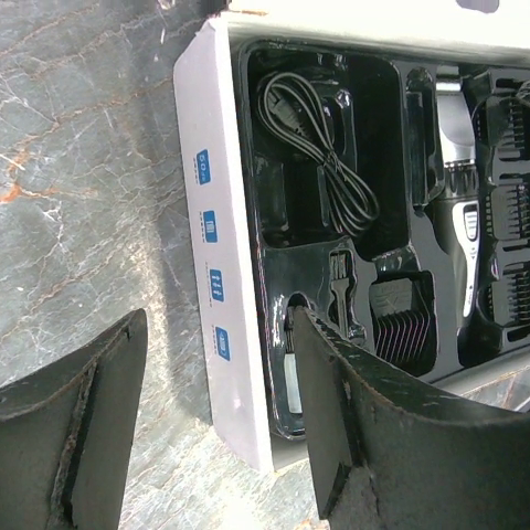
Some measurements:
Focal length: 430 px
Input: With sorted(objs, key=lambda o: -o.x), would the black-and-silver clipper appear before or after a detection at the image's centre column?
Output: before
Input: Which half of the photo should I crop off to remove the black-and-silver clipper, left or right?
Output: right
